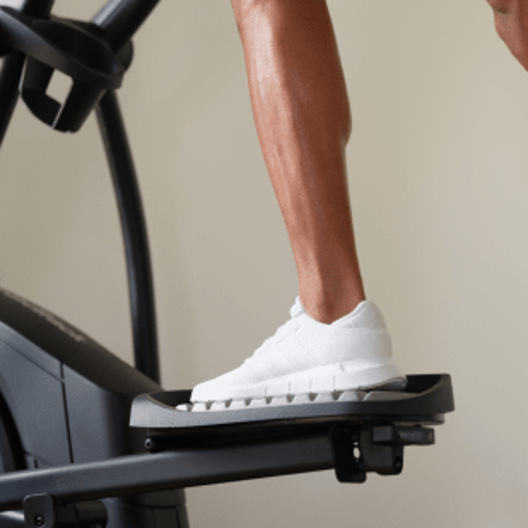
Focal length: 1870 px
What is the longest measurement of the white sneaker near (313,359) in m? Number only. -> 0.25
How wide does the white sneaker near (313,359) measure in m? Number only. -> 0.11
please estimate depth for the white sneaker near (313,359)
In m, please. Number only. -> 2.25
